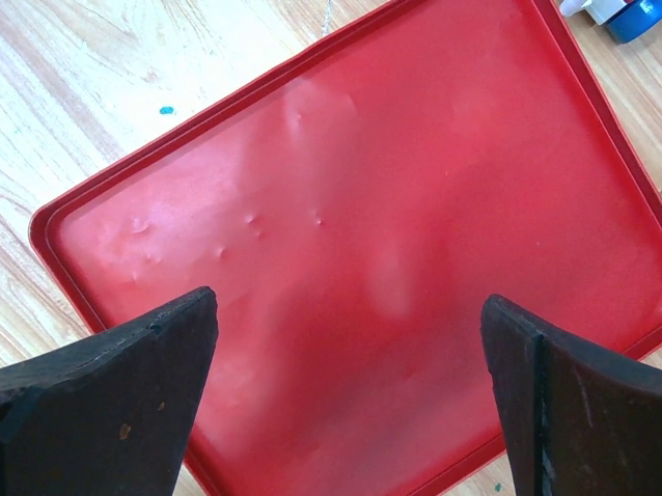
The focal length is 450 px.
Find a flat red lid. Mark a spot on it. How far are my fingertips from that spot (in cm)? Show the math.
Where the fingertips would meet: pixel (348, 300), depth ≈ 14.9 cm
Flat red lid: pixel (398, 208), depth ≈ 20.4 cm
Ahead = object depth − fingertip depth = 20.4 − 14.9 = 5.5 cm
Right of the fingertips ≈ 2.1 cm
Down from the fingertips ≈ -3.6 cm
Straight-line distance = √(ahead² + right² + down²) = √(5.5² + 2.1² + (-3.6)²) = 6.9 cm
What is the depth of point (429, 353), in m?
0.207
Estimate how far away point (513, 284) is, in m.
0.209
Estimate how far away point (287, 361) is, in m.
0.202
